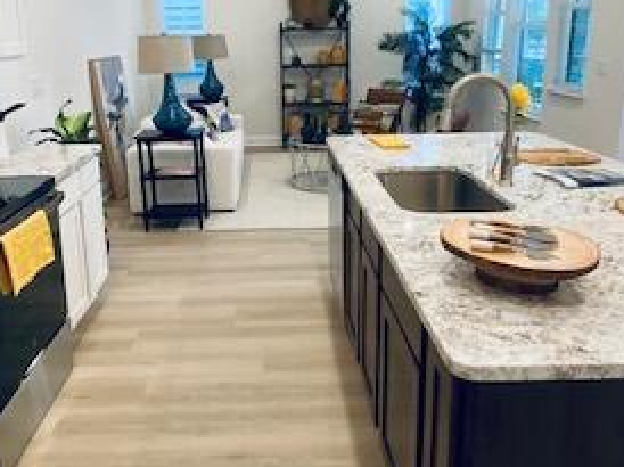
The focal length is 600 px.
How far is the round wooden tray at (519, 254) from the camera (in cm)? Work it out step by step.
Edges: (440, 241), (600, 260)
Actual size: about 36.2 cm
Apparent size = sqrt((600 - 440)^2 + (260 - 241)^2) = 161 px
Distance = focal length * actual size / apparent size = 600 * 36.2 / 161 = 134.9 cm
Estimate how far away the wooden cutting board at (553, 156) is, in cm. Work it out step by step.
Edges: (516, 156), (600, 158)
Actual size: about 37.6 cm
Apparent size = sqrt((600 - 516)^2 + (158 - 156)^2) = 84 px
Distance = focal length * actual size / apparent size = 600 * 37.6 / 84 = 268.6 cm
